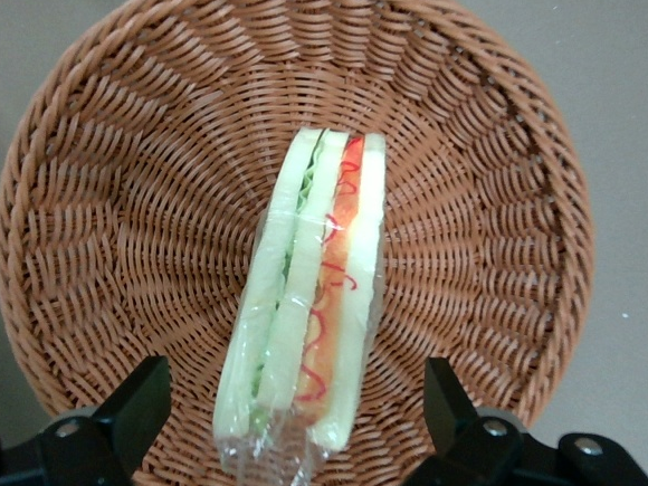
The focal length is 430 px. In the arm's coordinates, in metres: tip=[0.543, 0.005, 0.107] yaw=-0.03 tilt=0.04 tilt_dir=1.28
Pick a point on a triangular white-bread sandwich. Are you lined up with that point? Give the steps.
Triangular white-bread sandwich: pixel (308, 320)
Spot straight below the gripper: (300, 363)
Gap right in the image: about 0.003 m
Gap up in the image: about 0.017 m
Image right, in the arm's axes = (cos(yaw), sin(yaw)) = (cos(-0.03), sin(-0.03)) = (1.000, -0.030)
Image up, in the arm's axes = (-sin(yaw), cos(yaw)) = (0.030, 1.000)
Move = gap right * image right + gap up * image up = 0.003 * (1.000, -0.030) + 0.017 * (0.030, 1.000) = (0.004, 0.017) m
Goal = tip + move = (0.543, 0.005) + (0.004, 0.017) = (0.547, 0.022) m
Distance to move = sqrt(0.004^2 + 0.017^2) = 0.017 m
Lined up (within 0.02 m)? 0.017 < 0.02, so yes
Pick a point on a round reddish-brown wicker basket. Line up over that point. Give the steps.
Round reddish-brown wicker basket: pixel (74, 241)
Spot straight below the gripper: (300, 363)
Gap right in the image: about -0.127 m
Gap up in the image: about 0.035 m
Image right, in the arm's axes = (cos(yaw), sin(yaw)) = (cos(-0.03), sin(-0.03)) = (1.000, -0.030)
Image up, in the arm's axes = (-sin(yaw), cos(yaw)) = (0.030, 1.000)
Move = gap right * image right + gap up * image up = -0.127 * (1.000, -0.030) + 0.035 * (0.030, 1.000) = (-0.126, 0.039) m
Goal = tip + move = (0.543, 0.005) + (-0.126, 0.039) = (0.417, 0.044) m
Distance to move = sqrt((-0.126)^2 + 0.039^2) = 0.132 m
Lined up to begin with (within 0.02 m)? 0.132 >= 0.02, so no
